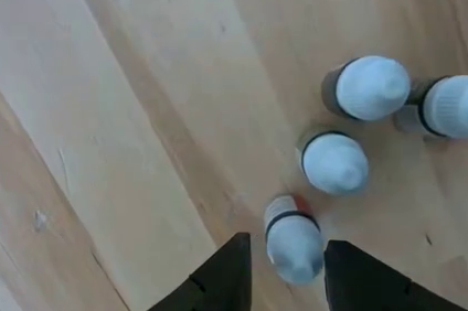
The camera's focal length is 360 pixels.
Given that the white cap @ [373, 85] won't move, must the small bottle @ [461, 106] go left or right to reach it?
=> Left
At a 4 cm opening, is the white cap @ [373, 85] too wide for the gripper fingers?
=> No
